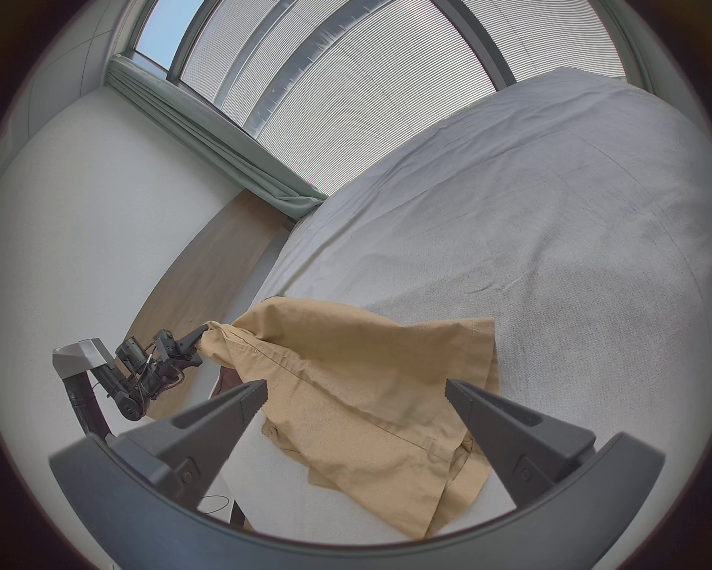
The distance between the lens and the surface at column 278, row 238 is 1319 millimeters.
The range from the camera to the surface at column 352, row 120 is 872 millimeters.
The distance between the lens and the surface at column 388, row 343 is 164 millimeters.
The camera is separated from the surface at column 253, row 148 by 946 millimeters.
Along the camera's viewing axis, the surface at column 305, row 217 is 1267 millimeters out.
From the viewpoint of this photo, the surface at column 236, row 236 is 1062 millimeters away.
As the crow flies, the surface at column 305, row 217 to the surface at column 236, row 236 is 471 millimeters.
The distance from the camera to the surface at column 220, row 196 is 1102 millimeters.
